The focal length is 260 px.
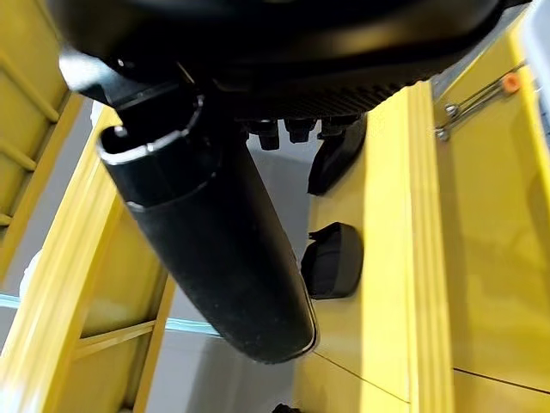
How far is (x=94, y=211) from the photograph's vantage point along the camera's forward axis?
27.9 cm

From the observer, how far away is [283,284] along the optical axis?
0.082m

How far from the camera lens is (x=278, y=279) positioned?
7.9cm

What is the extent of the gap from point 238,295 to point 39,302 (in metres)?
0.284

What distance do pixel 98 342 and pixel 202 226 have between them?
31.5cm

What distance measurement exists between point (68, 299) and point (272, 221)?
0.925ft

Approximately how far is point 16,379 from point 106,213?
0.165 m

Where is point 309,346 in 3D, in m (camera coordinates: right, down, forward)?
(0.015, 0.055, 0.109)

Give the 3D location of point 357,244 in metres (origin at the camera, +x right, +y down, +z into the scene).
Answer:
(0.144, 0.052, 0.448)

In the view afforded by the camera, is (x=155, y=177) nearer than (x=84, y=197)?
Yes

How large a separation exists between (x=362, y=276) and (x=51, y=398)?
0.412 meters

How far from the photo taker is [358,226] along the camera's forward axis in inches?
19.48

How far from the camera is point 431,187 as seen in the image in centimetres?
36.7

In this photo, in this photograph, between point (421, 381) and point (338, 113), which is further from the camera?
point (421, 381)

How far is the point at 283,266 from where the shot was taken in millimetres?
80

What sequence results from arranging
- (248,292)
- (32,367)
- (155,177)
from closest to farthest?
(155,177), (248,292), (32,367)

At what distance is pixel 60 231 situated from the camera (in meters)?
0.268

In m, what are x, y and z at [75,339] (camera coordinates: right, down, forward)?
(-0.191, 0.120, 0.250)

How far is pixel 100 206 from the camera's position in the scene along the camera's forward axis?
0.925 ft

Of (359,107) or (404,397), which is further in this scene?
(404,397)

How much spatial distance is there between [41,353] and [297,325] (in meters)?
0.284

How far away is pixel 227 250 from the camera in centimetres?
6.4

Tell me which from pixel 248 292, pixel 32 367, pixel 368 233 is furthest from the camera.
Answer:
pixel 368 233
